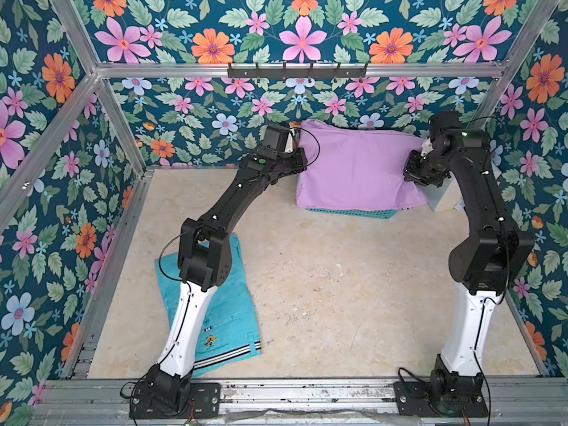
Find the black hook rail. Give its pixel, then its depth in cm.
(257, 72), 94.3 cm
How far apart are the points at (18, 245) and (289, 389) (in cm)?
69.4
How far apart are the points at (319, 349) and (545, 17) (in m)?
1.02
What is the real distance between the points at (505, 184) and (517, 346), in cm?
45.4
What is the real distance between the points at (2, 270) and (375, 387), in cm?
85.8
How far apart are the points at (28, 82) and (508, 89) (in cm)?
127.3
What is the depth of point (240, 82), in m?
1.00
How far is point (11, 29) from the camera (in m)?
0.69
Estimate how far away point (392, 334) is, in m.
0.85
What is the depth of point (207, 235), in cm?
64.6
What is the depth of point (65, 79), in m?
0.86
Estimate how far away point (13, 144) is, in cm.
69.8
